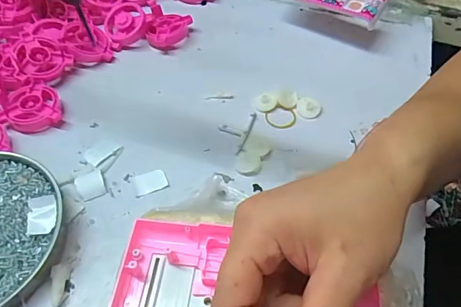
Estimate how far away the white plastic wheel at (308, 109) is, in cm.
40.2
